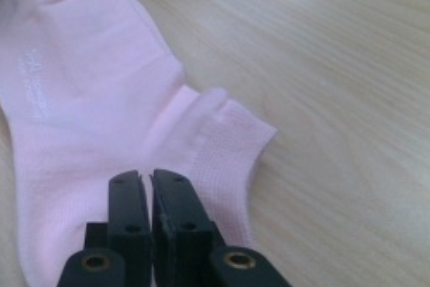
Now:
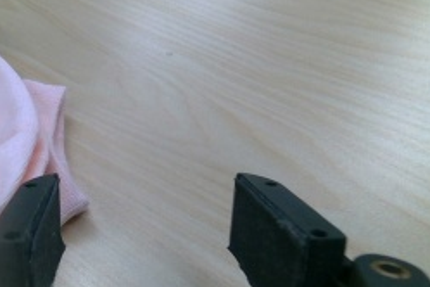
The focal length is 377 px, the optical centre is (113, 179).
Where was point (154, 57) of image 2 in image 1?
[305, 84]
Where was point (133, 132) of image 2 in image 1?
[286, 177]
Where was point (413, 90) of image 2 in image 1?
out of view
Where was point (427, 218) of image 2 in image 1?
out of view
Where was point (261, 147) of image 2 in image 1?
out of view
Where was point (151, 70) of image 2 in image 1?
[302, 99]
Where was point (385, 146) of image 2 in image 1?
out of view
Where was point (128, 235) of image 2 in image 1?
out of view
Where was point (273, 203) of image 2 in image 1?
on the gripper
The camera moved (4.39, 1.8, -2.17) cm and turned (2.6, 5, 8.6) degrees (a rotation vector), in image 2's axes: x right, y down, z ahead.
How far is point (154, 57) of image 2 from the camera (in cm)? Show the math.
In image 1: (305, 84)
Lens distortion: small
Corrected for the turn = (305, 84) rotated by (-2.6, -5, -8.6) degrees = (249, 81)
Disparity in x = 249 − 154 = 95 px
Pixels from centre = 249 − 113 = 136 px
Depth = (focal length × move right − pixels from centre × move ahead) ÷ disparity = (377 × 4.39 − 136 × (-2.17)) ÷ 95 = (1655.03 − (-295.12)) ÷ 95 = 1950.15 ÷ 95 = 20.5 cm
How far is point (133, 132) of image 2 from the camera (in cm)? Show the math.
In image 1: (286, 177)
Lens distortion: small
Corrected for the turn = (286, 177) rotated by (-2.6, -5, -8.6) degrees = (247, 171)
Disparity in x = 247 − 133 = 114 px
Pixels from centre = 247 − 113 = 134 px
Depth = (focal length × move right − pixels from centre × move ahead) ÷ disparity = (377 × 4.39 − 134 × (-2.17)) ÷ 114 = (1655.03 − (-290.78)) ÷ 114 = 1945.81 ÷ 114 = 17.1 cm
